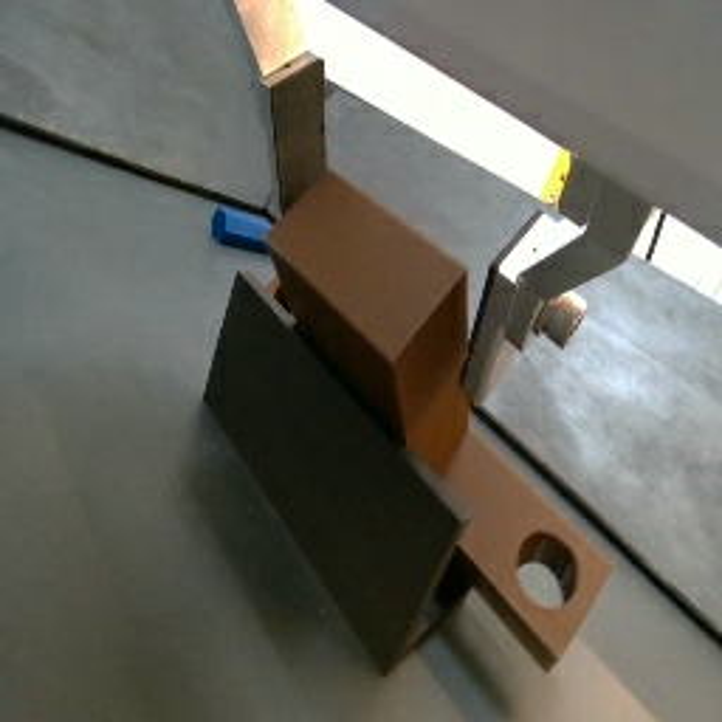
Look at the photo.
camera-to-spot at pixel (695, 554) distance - 286 mm
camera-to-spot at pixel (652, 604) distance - 264 mm
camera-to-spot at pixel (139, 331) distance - 217 mm
